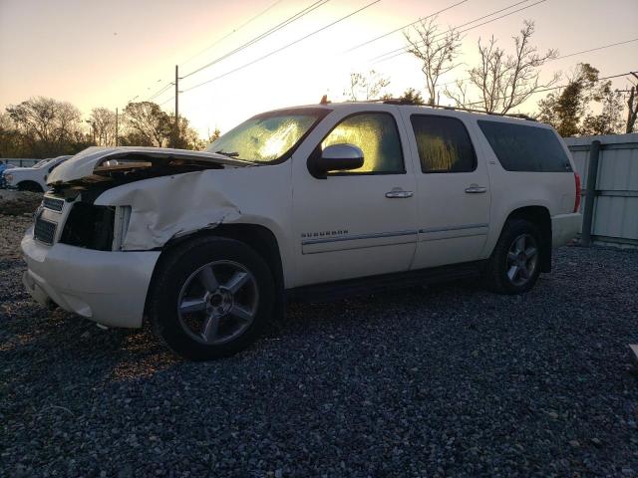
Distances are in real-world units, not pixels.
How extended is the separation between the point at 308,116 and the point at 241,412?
2.41 metres

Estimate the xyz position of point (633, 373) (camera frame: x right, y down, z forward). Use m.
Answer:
(2.10, 0.90, 3.28)

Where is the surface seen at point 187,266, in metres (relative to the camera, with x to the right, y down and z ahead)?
(-0.84, 0.18, 3.15)

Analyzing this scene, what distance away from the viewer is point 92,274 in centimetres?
296

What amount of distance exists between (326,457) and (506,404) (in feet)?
3.81

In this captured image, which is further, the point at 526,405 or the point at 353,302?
the point at 353,302

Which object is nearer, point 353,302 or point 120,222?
point 120,222

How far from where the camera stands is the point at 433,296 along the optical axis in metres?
5.21

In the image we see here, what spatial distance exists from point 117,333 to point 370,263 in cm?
207

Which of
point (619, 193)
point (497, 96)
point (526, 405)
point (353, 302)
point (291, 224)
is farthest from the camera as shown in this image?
point (497, 96)

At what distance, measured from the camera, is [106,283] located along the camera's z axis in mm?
2963

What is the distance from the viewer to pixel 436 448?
2.36 meters

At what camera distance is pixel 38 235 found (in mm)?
3574

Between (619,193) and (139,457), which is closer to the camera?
(139,457)

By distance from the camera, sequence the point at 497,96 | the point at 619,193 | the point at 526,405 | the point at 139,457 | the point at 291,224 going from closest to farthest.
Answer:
1. the point at 139,457
2. the point at 526,405
3. the point at 291,224
4. the point at 619,193
5. the point at 497,96

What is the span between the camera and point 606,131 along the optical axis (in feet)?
118

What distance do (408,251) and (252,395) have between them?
1985 mm

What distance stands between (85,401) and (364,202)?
7.71 feet

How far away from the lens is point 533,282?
18.0 feet

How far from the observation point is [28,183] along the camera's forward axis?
17.6 meters

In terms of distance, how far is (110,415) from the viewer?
259 centimetres

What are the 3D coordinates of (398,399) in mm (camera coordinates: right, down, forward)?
(458, 930, 2840)

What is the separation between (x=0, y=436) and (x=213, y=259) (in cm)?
147
